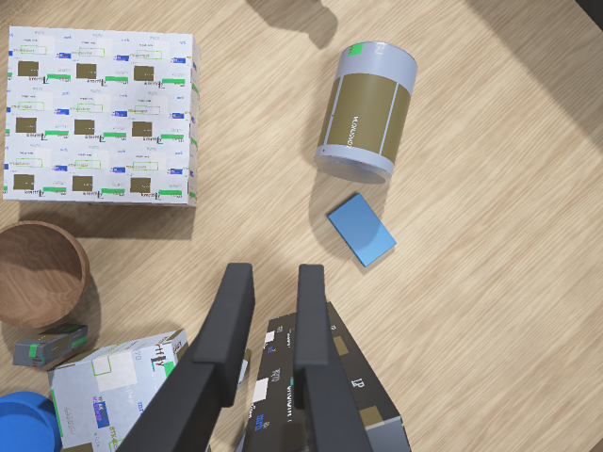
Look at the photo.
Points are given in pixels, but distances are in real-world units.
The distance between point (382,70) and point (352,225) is 14.5 cm.
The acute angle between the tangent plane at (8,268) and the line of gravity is 33 deg.
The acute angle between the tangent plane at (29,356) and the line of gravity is 90 deg.
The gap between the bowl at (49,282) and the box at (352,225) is 22.7 cm.
